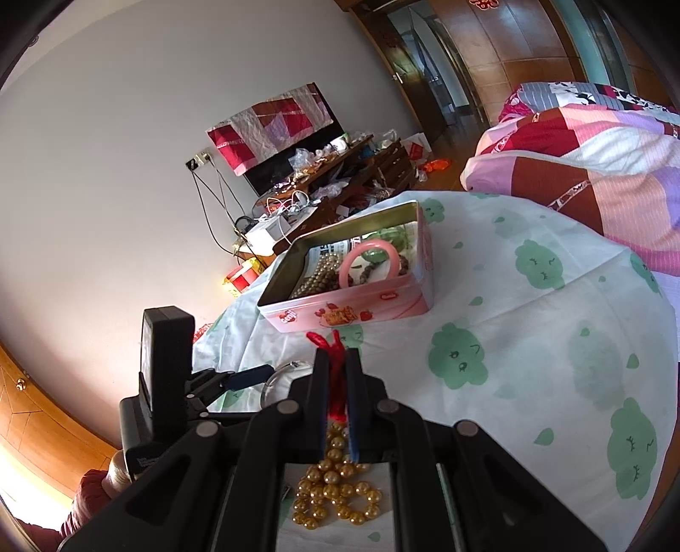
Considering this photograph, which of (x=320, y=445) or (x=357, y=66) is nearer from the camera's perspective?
(x=320, y=445)

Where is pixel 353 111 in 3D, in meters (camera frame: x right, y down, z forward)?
(0.191, -1.593, 1.940)

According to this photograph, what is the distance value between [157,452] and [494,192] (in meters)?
0.59

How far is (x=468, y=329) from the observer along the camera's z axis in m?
0.19

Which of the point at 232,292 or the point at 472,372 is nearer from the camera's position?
the point at 472,372

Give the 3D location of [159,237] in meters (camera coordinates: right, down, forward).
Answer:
(-1.002, -0.298, 1.249)

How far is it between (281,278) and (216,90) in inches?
68.66

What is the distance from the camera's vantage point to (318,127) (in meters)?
1.60

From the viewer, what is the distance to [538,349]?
5.47 inches

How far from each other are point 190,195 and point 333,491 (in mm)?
1615

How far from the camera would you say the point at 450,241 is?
0.28m

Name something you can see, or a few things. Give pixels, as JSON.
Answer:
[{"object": "red cord", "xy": [336, 370]}]

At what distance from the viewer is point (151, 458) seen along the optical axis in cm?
10.6

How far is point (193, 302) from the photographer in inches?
56.50

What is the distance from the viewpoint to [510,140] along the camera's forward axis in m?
0.52

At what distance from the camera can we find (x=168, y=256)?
1.30 m

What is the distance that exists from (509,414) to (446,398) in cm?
4.9

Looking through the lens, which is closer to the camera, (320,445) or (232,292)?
(320,445)
